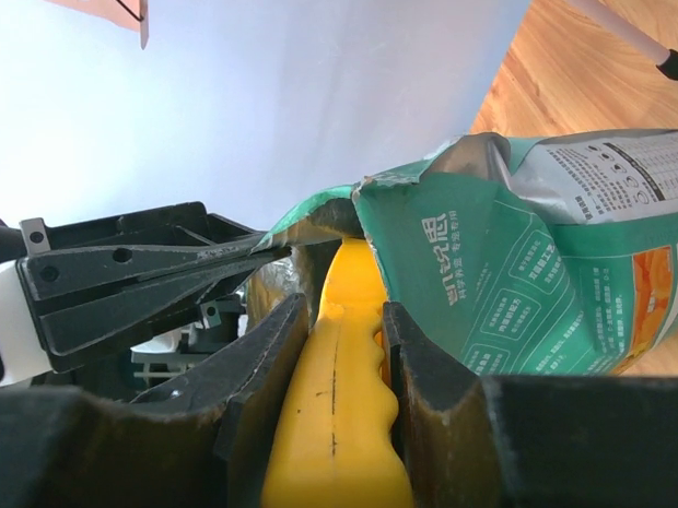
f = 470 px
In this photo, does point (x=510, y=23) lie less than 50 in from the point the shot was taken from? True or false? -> true
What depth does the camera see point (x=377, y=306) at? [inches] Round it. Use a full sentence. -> The z-distance from the camera to point (x=377, y=306) is 5 in.
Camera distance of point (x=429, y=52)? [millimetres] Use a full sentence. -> The camera sees point (x=429, y=52) at a depth of 683 mm.
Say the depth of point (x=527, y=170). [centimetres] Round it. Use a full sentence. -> In camera coordinates, point (x=527, y=170) has a depth of 27 cm.
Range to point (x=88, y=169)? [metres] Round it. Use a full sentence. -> The distance from the camera to point (x=88, y=169) is 0.78 m.
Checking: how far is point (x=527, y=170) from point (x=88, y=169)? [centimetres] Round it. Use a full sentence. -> Measured point to point, point (x=527, y=170) and point (x=88, y=169) are 74 cm apart.
